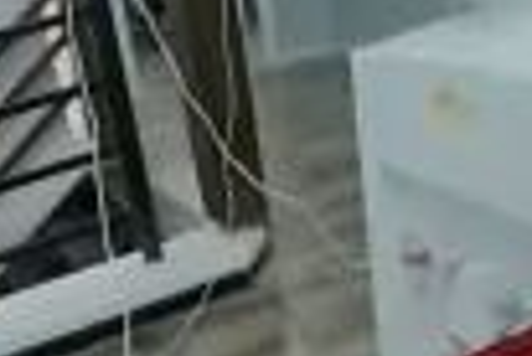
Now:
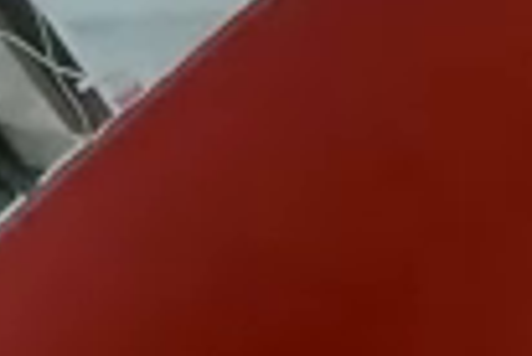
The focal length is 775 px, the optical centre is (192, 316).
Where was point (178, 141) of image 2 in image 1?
out of view
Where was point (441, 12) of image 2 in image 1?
out of view
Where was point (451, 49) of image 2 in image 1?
out of view
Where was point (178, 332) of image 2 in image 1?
out of view
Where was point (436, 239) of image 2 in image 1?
out of view
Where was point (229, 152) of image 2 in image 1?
out of view
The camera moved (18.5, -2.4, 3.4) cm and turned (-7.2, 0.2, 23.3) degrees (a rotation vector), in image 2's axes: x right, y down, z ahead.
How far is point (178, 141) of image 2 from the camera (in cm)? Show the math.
In image 1: out of view, so can't triangulate
Depth by eye ≈ 29.3 cm
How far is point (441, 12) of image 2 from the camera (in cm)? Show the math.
In image 1: out of view, so can't triangulate
Depth by eye ≈ 25.9 cm
